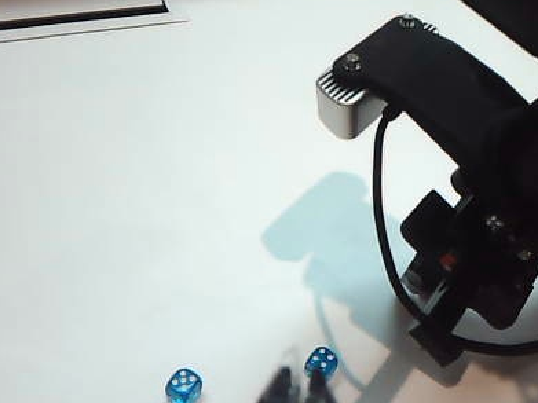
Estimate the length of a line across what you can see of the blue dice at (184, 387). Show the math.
Actual size ~ 1.6 cm
Edges: (171, 374), (197, 401)
Apparent size = sqrt((197 - 171)**2 + (401 - 374)**2) = 37 px
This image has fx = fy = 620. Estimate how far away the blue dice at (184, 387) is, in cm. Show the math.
Depth = focal length * actual size / apparent size = 620 * 1.6 / 37 = 26.8 cm
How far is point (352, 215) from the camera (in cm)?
37.3
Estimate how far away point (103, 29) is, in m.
0.485
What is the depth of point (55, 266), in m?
0.317
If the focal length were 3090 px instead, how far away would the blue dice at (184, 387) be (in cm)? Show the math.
Depth = focal length * actual size / apparent size = 3090 * 1.6 / 37 = 133.6 cm
